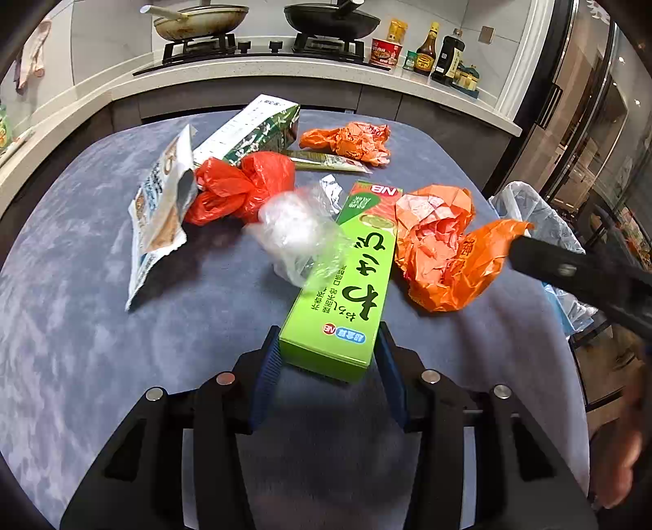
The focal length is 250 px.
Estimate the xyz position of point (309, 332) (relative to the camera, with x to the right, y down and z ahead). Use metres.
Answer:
(-0.007, 0.029, 0.104)

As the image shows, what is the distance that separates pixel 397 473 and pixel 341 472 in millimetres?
31

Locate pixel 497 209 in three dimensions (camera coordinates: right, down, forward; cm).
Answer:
(23.7, -7.7, 28.5)

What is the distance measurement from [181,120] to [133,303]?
0.352 meters

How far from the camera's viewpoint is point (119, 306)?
13.0 centimetres

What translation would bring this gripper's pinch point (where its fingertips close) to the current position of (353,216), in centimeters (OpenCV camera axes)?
(1.7, -6.5, 2.7)

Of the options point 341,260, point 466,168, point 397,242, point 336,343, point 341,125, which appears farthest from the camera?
point 466,168

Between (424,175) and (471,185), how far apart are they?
0.086 m

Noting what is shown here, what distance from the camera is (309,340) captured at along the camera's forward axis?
0.101 meters

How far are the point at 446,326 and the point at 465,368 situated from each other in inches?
1.31

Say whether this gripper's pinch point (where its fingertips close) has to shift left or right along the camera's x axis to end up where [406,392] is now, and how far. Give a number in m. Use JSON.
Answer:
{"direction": "right", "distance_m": 0.026}

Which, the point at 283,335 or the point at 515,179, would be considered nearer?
the point at 283,335

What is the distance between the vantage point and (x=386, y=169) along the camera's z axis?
27.2 cm

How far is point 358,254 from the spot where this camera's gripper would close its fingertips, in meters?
0.044

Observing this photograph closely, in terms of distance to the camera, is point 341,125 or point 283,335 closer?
point 283,335

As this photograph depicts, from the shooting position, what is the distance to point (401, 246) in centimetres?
15.1

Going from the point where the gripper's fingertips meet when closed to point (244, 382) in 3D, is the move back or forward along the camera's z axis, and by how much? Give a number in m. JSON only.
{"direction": "back", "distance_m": 0.055}

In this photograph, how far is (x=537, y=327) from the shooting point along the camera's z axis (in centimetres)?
16.6

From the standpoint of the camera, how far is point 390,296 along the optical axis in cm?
16.7

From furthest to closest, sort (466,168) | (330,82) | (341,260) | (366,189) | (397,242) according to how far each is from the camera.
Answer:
(466,168)
(330,82)
(366,189)
(397,242)
(341,260)

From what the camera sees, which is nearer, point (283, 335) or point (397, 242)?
point (283, 335)

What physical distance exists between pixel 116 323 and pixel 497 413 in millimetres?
207

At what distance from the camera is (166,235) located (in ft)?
0.384

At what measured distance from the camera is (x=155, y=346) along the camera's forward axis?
0.121 m

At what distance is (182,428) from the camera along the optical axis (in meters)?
0.061

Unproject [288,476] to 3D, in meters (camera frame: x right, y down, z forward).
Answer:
(-0.019, 0.107, 0.092)

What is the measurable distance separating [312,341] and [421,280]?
0.078m
